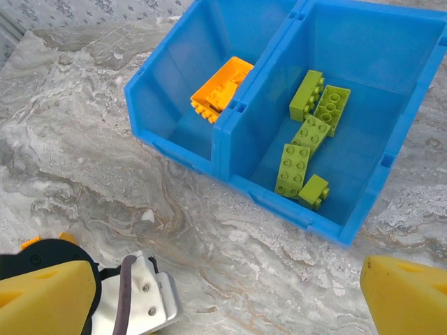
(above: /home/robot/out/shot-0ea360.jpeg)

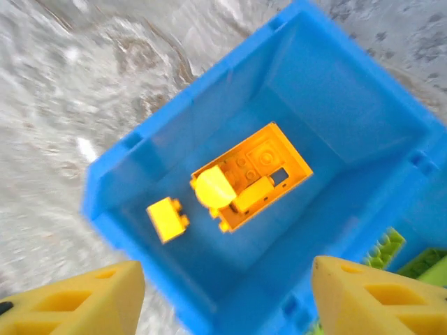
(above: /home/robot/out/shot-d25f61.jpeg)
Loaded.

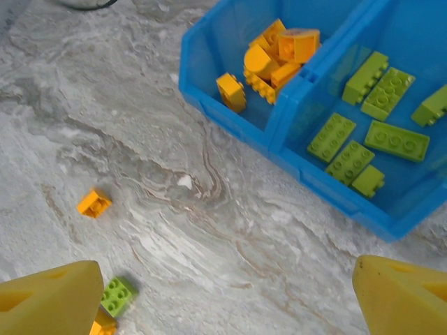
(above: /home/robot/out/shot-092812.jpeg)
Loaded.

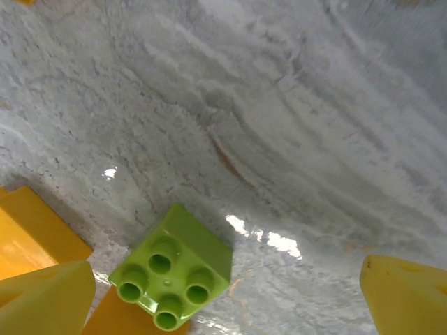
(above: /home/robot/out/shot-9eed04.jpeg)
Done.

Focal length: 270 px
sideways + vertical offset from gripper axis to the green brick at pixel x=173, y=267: The horizontal and vertical correction to target the green brick at pixel x=173, y=267 is 18 mm left and 4 mm up.
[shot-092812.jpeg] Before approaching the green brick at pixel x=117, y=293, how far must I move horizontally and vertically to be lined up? The end effector points straight at the green brick at pixel x=117, y=293 after shifting 123 mm left and 191 mm down.
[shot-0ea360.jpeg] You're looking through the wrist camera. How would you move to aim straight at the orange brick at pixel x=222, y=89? Centering the claw on the orange brick at pixel x=222, y=89 means moving it 3 mm left and 2 mm up.
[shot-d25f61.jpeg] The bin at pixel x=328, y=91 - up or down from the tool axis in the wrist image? To be aimed dead at the bin at pixel x=328, y=91, I should move in my camera view up.
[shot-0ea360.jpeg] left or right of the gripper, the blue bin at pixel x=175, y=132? Relative to the gripper, the blue bin at pixel x=175, y=132 is on the left.
